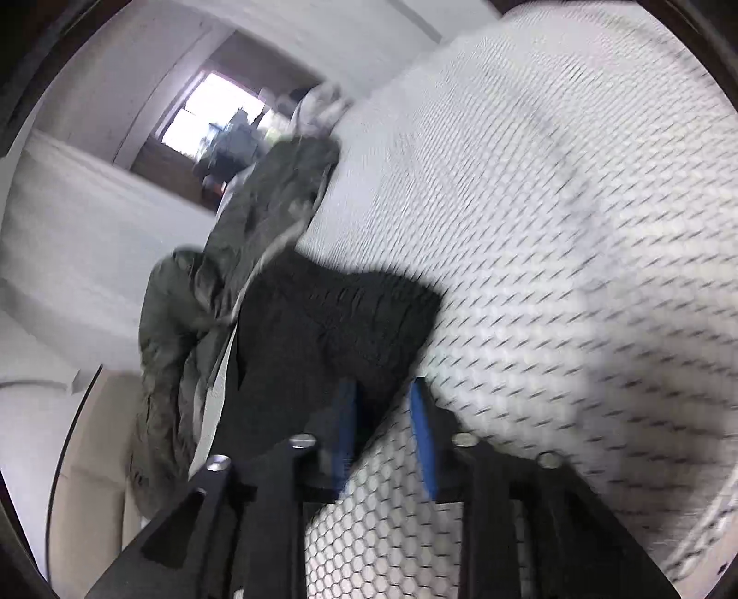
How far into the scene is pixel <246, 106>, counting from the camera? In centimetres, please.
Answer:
It's roughly 311.8 centimetres from the lens.
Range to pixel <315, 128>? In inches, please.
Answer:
The camera is 40.2 inches from pixel <315, 128>.
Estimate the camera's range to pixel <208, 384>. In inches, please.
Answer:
Pixel <208, 384> sits about 27.1 inches away.
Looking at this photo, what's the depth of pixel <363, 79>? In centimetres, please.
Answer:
136.8 centimetres or so.
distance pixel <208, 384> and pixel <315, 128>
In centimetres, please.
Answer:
Looks like 108.5 centimetres.
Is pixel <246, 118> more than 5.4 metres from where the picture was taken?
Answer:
no
